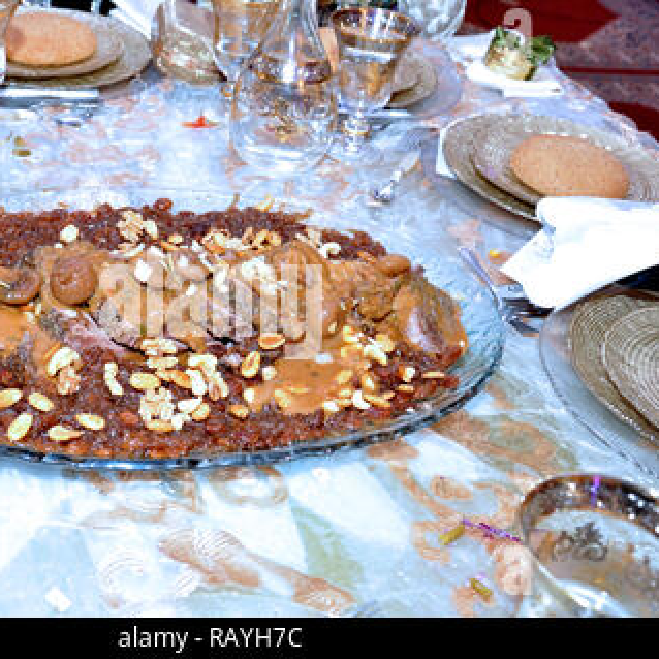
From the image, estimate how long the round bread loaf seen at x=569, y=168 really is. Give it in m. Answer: 0.11 m
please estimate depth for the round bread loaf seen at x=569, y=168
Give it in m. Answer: 1.15 m
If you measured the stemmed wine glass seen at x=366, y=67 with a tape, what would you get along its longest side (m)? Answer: 0.14 m
